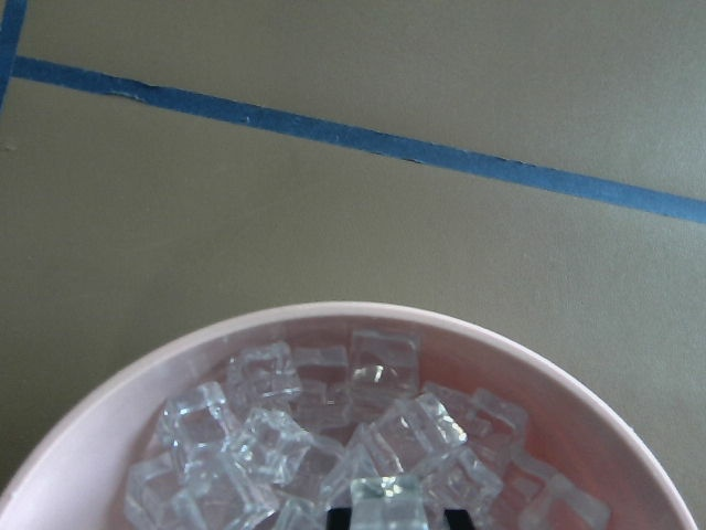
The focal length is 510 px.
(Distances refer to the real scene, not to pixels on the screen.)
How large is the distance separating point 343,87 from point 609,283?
150 millimetres

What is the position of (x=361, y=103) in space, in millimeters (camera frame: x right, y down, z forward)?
(3, -73, 233)

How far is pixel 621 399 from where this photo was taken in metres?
0.231

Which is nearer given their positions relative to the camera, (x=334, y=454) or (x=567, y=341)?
(x=334, y=454)

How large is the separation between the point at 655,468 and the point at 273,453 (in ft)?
0.376

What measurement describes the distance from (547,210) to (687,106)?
82 millimetres

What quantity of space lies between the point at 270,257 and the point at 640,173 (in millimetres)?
174

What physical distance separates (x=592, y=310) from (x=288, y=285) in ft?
0.455

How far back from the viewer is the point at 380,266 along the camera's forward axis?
0.231 meters

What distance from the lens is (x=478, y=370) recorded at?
0.562 feet

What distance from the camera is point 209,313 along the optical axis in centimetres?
22.9

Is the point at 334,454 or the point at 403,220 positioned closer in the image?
the point at 334,454

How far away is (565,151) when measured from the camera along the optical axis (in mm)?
234

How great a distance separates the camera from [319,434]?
18.2 cm

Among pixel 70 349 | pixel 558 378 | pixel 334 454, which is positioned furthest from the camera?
pixel 70 349

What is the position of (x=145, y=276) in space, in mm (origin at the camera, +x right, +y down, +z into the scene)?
(-94, 6, 230)

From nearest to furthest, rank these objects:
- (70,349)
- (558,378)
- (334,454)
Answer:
(558,378) < (334,454) < (70,349)

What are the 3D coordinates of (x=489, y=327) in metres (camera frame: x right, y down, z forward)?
(0.061, 0.029, 0.231)

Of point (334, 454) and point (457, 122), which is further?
point (457, 122)

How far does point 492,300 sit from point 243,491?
13.1cm

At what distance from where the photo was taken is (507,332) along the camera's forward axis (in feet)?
0.758

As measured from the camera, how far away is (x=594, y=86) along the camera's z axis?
235mm

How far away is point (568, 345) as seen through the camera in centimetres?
23.1
